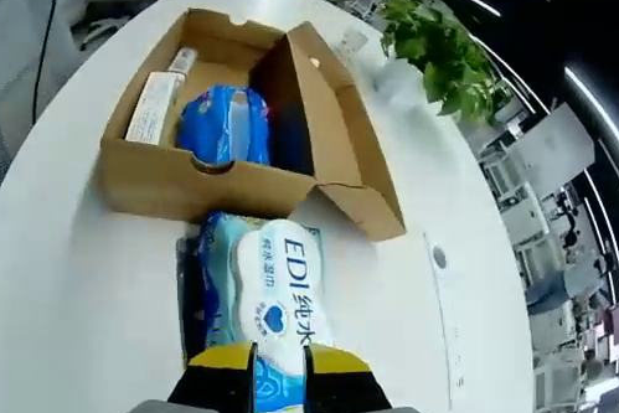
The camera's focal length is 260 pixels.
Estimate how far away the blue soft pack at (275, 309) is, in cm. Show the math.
Actual size ≈ 7.8 cm
Endpoints: (205, 314), (322, 306)
Size in the image = sqrt((322 - 205)^2 + (314 - 306)^2) = 117 px
Depth = focal length * actual size / size in the image = 260 * 7.8 / 117 = 17.3 cm
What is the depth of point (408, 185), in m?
0.427
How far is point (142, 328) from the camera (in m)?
0.168
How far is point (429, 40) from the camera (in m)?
0.402
